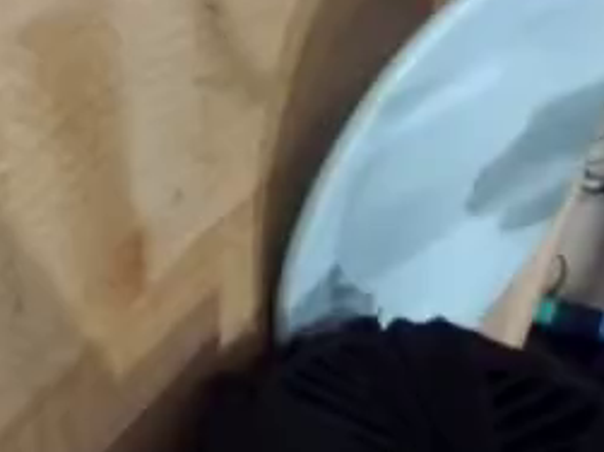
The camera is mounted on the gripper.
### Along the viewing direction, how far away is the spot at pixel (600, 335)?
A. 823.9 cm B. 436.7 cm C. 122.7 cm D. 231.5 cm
D. 231.5 cm

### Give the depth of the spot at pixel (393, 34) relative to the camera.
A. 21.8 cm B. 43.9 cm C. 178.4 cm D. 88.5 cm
A. 21.8 cm

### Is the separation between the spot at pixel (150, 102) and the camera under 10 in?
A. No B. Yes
B. Yes

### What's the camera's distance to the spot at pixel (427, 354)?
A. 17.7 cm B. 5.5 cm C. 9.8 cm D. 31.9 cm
A. 17.7 cm

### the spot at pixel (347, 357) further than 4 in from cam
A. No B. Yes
B. Yes

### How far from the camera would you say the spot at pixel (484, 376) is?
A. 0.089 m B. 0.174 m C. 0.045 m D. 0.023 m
B. 0.174 m

